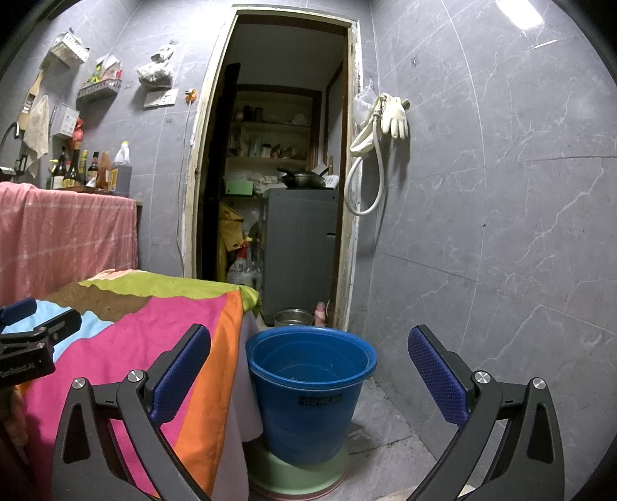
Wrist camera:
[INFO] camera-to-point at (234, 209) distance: 2.025 metres.
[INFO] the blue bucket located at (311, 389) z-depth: 0.329 metres.
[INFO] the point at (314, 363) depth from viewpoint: 0.570 metres.
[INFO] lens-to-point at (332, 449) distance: 0.409 metres.
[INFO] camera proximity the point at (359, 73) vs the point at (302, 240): The point at (359, 73).
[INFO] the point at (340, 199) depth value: 1.104 metres.
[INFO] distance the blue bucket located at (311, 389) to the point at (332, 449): 0.253 metres.
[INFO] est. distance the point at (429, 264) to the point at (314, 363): 0.457 metres.
